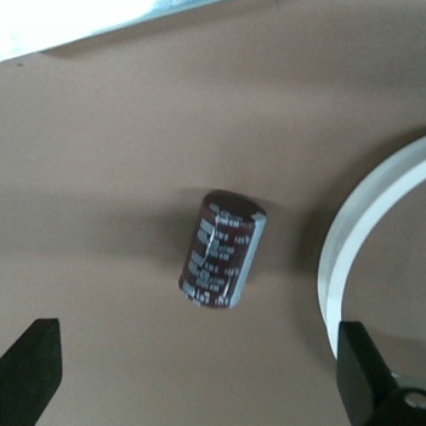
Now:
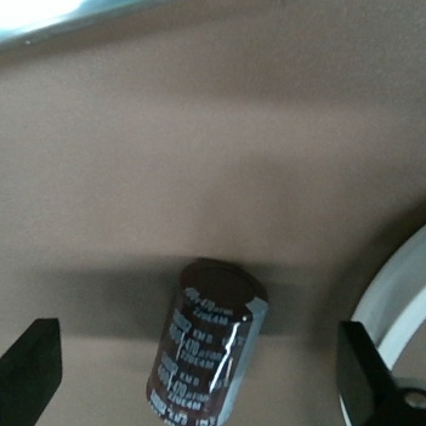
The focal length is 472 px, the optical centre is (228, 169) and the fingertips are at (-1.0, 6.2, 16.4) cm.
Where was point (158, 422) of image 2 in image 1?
[188, 305]
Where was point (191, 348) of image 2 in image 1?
[213, 245]
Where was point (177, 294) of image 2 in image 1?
[203, 210]
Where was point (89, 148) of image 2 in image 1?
[140, 109]
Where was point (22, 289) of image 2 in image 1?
[88, 215]
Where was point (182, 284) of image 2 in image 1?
[206, 203]
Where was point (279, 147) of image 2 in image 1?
[275, 108]
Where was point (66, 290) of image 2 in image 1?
[120, 216]
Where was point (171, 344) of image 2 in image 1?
[199, 244]
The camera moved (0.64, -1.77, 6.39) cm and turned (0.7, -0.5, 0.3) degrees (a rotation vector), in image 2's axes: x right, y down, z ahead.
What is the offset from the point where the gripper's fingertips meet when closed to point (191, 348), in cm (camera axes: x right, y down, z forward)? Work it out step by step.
Same point in image 1: (213, 245)
Lens distortion: small
With the camera's turn undone = (213, 245) rotated by (-0.7, 0.5, -0.3) degrees = (218, 251)
Disparity in y = 251 - 348 = -97 px
Pixels from centre = 251 - 169 = 82 px
Depth = (focal length · move down - pixels from centre · move ahead) / disparity = (472 · (-1.77) - 82 · 6.39) / (-97) = (-835.44 - 523.98) / (-97) = -1359.42 / (-97) = 14.0 cm
Right of the camera = (x - centre x) · depth / focal length = (191 - 228) · 14.0 / 472 = -1.1 cm
Down from the camera = (y - centre y) · depth / focal length = (348 - 169) · 14.0 / 472 = 5.3 cm
From the fingertips = (right, down, depth) - fingertips = (-1.1, 5.3, 14.0) - (-1.0, 6.2, 16.4) = (-0.1, -0.9, -2.4) cm
Between the fingers? maybe
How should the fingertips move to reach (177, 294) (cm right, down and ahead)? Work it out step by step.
Same point in image 1: (203, 210)
Lens distortion: small
With the camera's turn undone = (203, 210) rotated by (-0.7, 0.5, -0.3) degrees = (207, 216)
Disparity in y = 216 - 294 = -78 px
Pixels from centre = 216 - 169 = 47 px
Depth = (focal length · move down - pixels from centre · move ahead) / disparity = (472 · (-1.77) - 47 · 6.39) / (-78) = (-835.44 - 300.33) / (-78) = -1135.77 / (-78) = 14.6 cm
Right of the camera = (x - centre x) · depth / focal length = (177 - 228) · 14.6 / 472 = -1.6 cm
Down from the camera = (y - centre y) · depth / focal length = (294 - 169) · 14.6 / 472 = 3.9 cm
From the fingertips = (right, down, depth) - fingertips = (-1.6, 3.9, 14.6) - (-1.0, 6.2, 16.4) = (-0.6, -2.3, -1.8) cm
Between the fingers? no
